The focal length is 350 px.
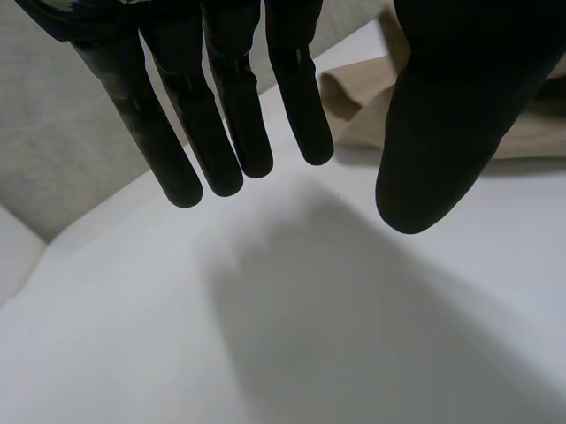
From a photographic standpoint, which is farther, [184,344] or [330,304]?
[184,344]

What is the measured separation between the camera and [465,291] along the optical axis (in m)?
0.119

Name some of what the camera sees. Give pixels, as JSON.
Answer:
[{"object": "shorts", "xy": [363, 98]}]

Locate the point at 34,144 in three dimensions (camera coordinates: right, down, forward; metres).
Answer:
(-0.345, -0.098, 0.477)

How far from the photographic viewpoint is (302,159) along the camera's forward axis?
0.268 meters

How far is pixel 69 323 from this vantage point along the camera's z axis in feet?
0.846

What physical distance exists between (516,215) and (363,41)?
16.33 inches

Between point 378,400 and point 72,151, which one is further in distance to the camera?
point 72,151

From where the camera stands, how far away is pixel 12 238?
0.459 meters

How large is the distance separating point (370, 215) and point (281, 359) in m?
0.082

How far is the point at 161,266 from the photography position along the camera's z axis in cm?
25.2

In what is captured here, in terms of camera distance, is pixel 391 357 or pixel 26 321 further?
pixel 26 321

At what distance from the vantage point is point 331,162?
240mm

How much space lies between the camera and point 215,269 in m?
0.211

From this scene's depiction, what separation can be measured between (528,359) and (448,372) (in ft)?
0.069

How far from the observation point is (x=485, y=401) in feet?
0.304

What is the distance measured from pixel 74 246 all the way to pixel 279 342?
380mm

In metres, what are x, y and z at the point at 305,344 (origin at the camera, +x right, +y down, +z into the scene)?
(0.008, 0.051, 0.136)
